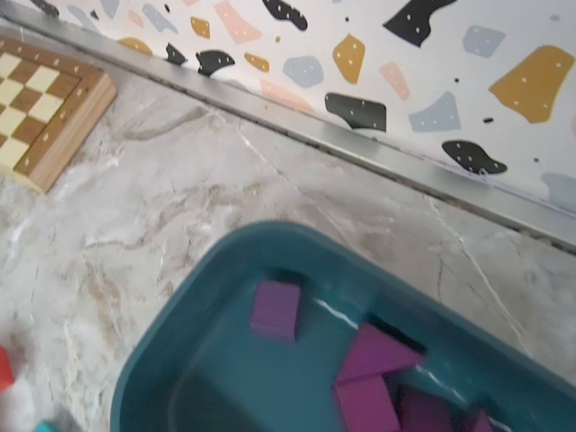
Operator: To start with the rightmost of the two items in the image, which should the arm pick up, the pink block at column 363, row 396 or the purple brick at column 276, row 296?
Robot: the pink block
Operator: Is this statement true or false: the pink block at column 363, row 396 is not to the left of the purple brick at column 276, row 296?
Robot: true
